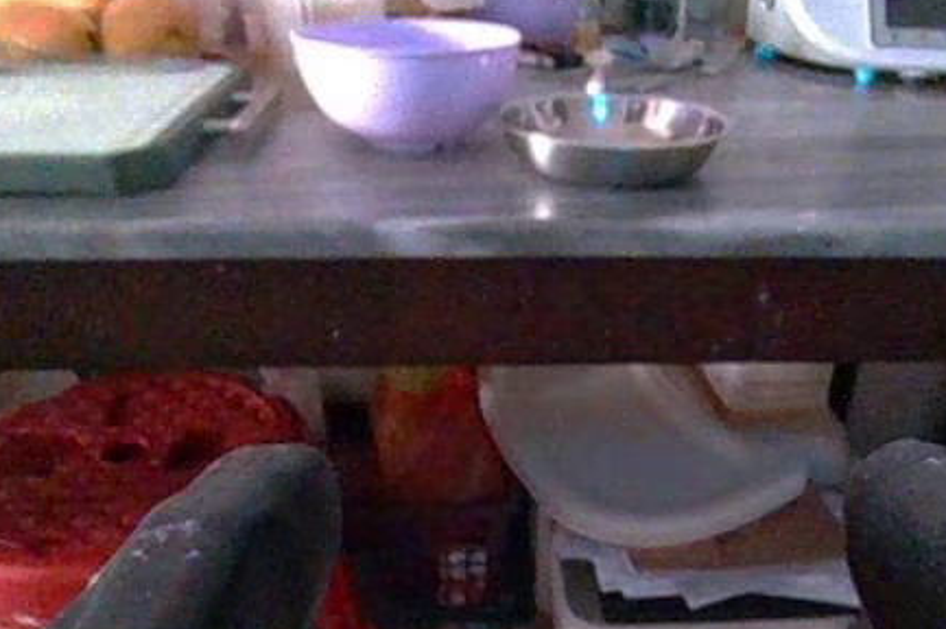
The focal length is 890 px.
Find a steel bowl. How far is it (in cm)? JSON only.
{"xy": [586, 153], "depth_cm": 44.6}
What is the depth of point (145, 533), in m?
0.075
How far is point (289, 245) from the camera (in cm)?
42.0
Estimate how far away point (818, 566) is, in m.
0.918
